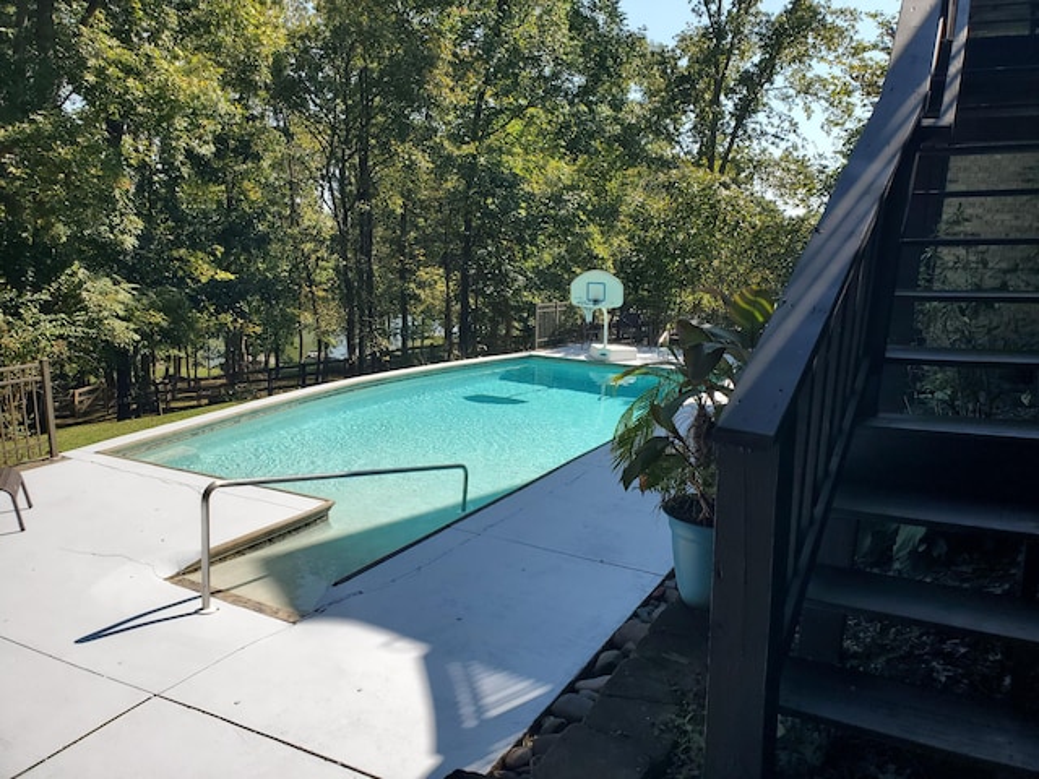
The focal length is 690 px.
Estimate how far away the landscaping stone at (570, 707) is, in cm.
286.9
